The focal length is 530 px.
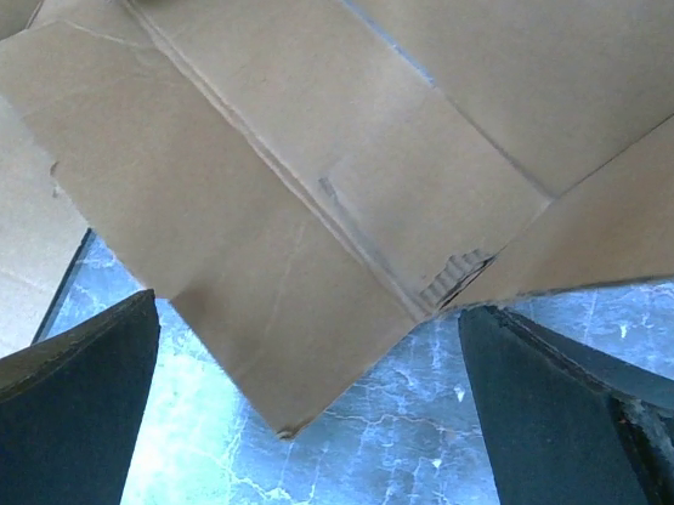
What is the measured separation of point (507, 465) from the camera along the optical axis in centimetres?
11.7

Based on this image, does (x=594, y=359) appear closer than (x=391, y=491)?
Yes

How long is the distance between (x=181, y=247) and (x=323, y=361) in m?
0.061

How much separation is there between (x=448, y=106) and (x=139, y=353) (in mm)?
131

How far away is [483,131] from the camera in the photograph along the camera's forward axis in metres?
0.184

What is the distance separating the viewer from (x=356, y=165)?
184 mm

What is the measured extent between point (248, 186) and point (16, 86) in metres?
0.092

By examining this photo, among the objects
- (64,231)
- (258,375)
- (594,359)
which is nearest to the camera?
(594,359)

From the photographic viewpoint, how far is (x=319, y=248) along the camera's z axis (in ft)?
0.592

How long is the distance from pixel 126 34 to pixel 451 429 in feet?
0.604

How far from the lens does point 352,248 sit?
0.181 meters

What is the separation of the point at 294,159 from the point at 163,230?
52 millimetres

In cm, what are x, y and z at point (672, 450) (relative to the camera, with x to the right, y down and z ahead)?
(3.9, 2.3, 6.4)

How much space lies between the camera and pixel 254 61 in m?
0.190

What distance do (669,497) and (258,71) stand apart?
171 mm

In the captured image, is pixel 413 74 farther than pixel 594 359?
Yes

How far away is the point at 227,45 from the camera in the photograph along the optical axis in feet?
0.624

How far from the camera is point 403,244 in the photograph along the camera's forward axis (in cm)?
17.9

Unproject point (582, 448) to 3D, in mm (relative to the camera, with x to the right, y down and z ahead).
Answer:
(38, 31, 85)

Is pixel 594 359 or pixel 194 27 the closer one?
pixel 594 359

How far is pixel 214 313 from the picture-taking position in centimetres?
17.3

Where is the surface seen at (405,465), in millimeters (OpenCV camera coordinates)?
(22, 71, 178)

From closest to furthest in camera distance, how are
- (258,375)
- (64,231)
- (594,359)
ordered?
1. (594,359)
2. (258,375)
3. (64,231)
